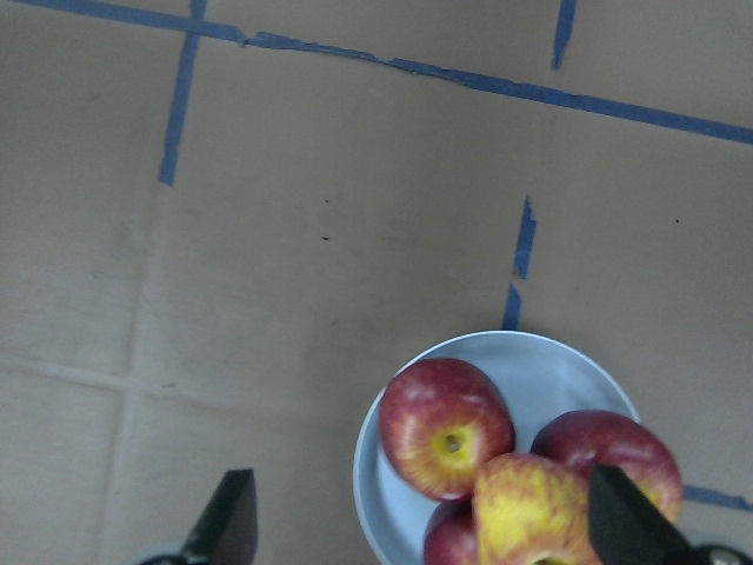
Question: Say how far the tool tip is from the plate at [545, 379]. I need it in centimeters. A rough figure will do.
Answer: 21 centimeters

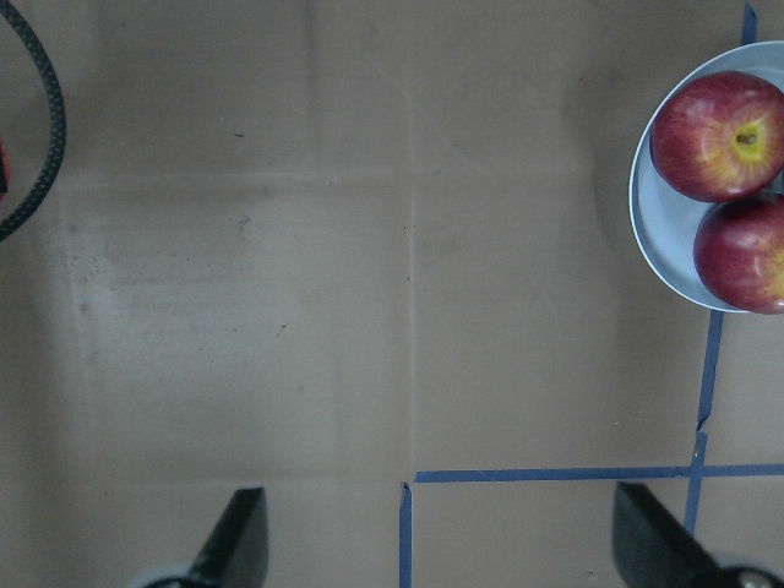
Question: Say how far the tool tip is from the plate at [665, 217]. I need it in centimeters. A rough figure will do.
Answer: 33 centimeters

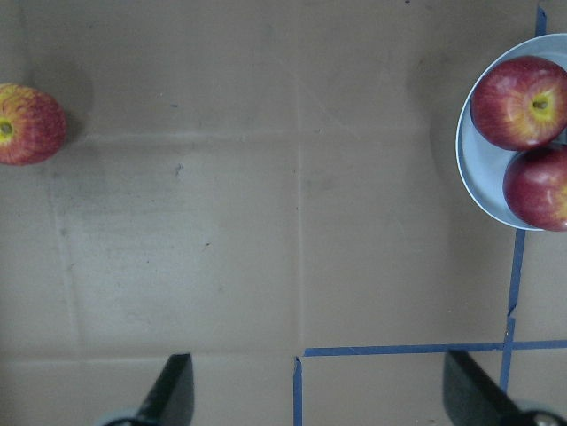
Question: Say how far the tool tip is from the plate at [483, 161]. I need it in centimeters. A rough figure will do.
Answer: 33 centimeters

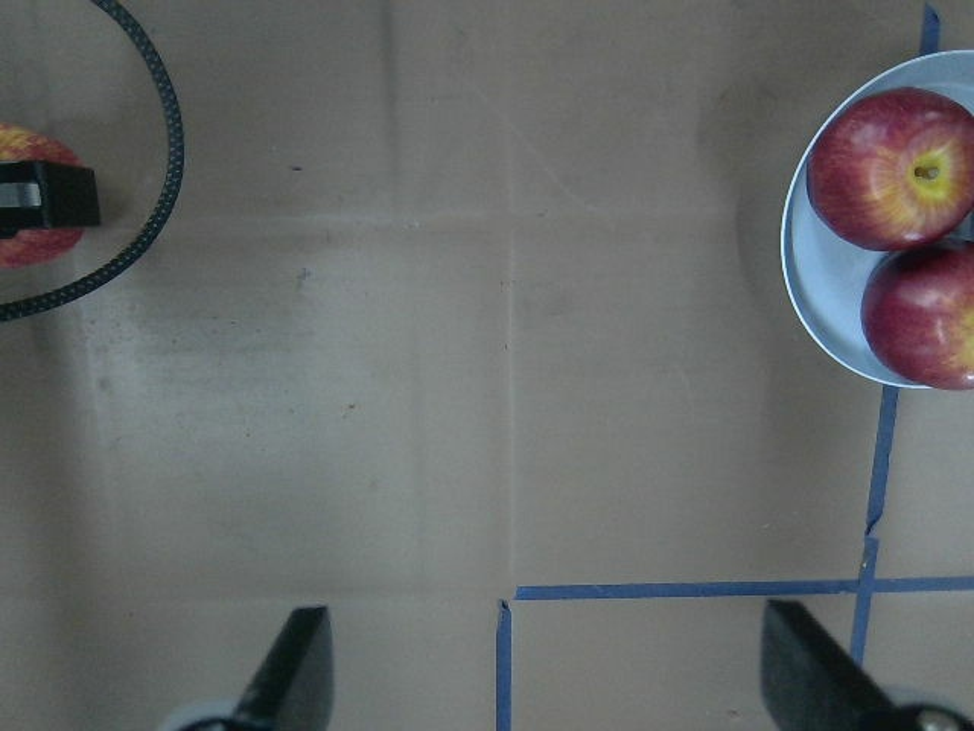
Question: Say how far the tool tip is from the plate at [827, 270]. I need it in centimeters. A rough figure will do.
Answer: 33 centimeters

